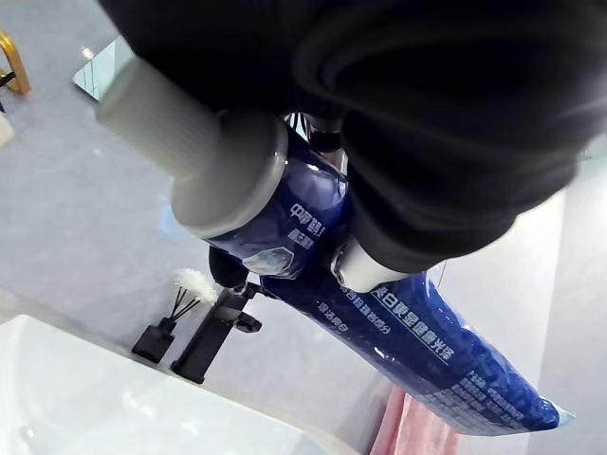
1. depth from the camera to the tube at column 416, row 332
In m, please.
0.117 meters.
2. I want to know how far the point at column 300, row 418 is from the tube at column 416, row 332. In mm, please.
588 millimeters.
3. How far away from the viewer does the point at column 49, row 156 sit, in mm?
384 millimeters.
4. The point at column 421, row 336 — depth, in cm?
11.7 centimeters.
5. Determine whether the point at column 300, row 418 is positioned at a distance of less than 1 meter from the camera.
Yes.
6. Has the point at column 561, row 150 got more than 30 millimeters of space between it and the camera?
Yes.
